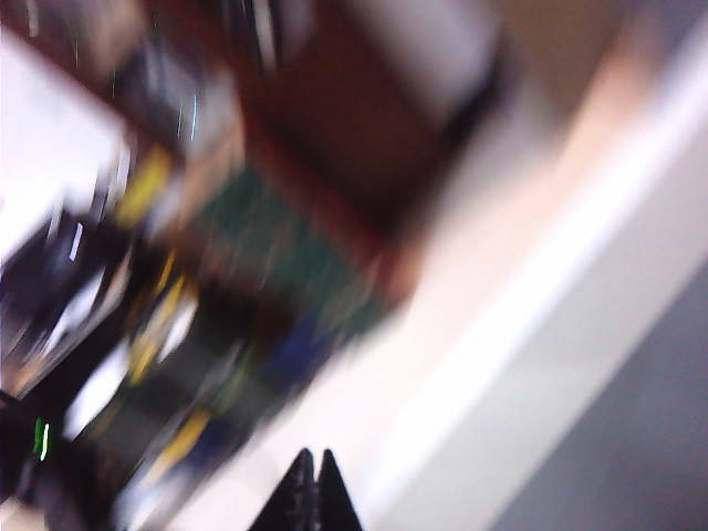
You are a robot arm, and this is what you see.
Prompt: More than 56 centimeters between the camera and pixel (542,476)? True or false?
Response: false

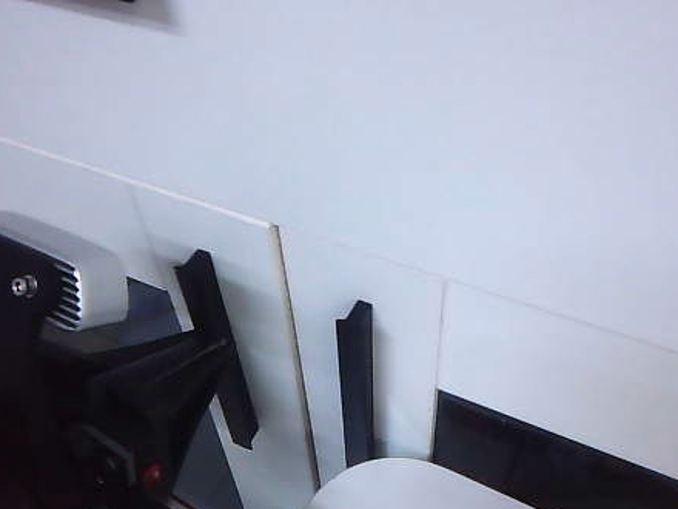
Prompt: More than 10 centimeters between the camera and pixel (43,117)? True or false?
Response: true

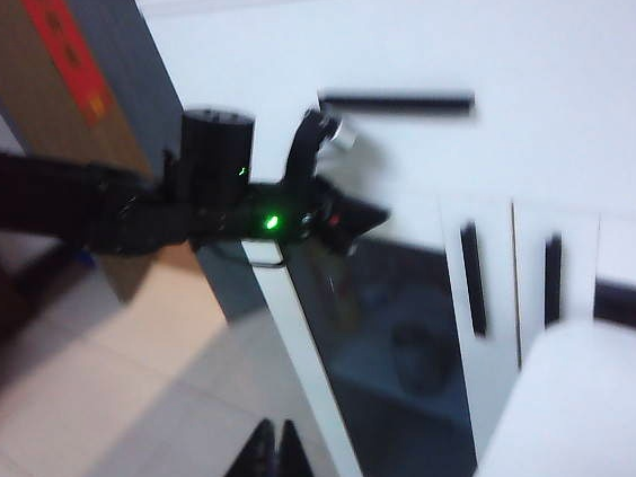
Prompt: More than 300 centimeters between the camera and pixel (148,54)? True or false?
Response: false

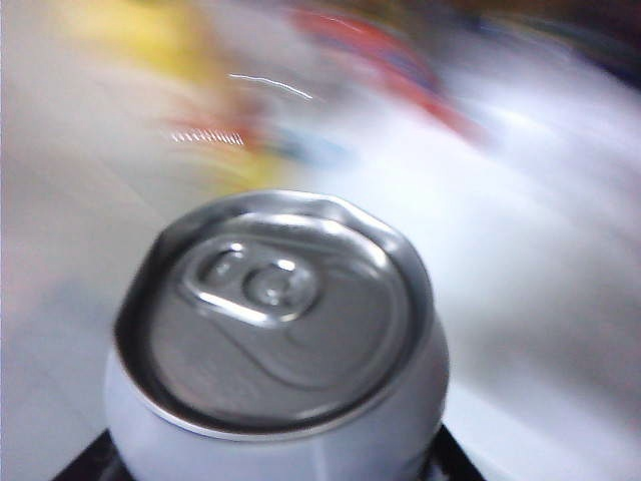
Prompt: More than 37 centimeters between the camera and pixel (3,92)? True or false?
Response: false

